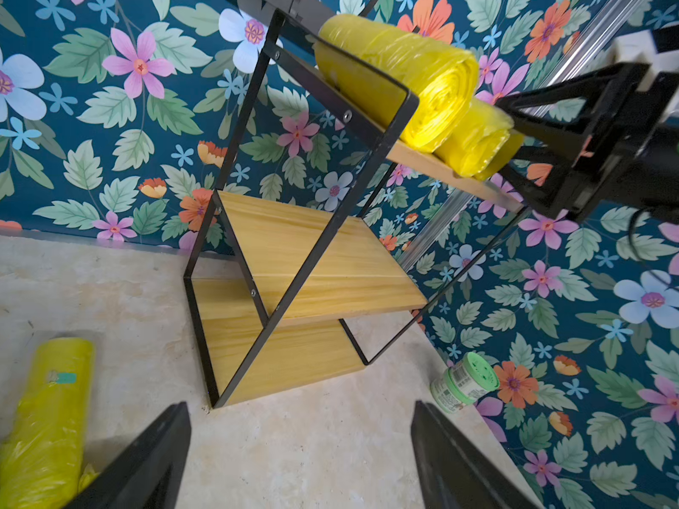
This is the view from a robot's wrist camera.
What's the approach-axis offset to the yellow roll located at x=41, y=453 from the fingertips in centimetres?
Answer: 7.5 centimetres.
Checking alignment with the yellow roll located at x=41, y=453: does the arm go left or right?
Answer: Left.
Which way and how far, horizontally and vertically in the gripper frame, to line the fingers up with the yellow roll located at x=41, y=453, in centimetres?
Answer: Left: 21.4 centimetres, then down: 14.8 centimetres.
